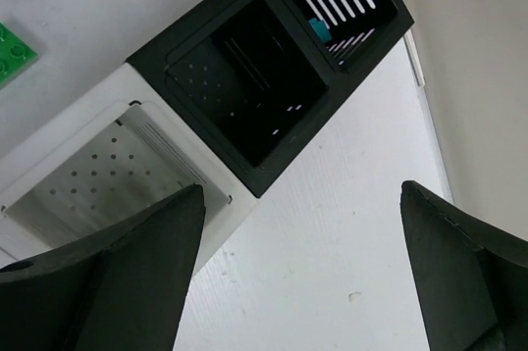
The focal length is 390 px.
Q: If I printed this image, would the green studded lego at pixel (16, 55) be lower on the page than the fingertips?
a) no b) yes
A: a)
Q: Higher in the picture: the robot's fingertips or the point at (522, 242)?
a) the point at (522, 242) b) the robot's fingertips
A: b)
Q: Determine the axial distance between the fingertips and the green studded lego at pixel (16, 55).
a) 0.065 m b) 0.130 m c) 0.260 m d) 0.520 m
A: b)
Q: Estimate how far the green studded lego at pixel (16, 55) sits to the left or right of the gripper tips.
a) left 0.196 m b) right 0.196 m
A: a)
